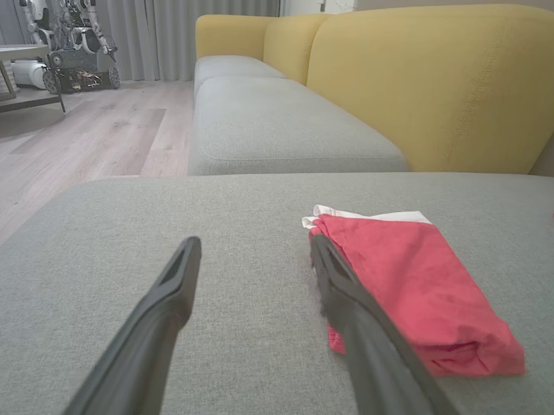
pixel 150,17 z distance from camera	306.5 cm
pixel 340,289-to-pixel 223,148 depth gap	59.7 cm
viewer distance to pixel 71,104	225.2 cm
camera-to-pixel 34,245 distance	31.2 cm
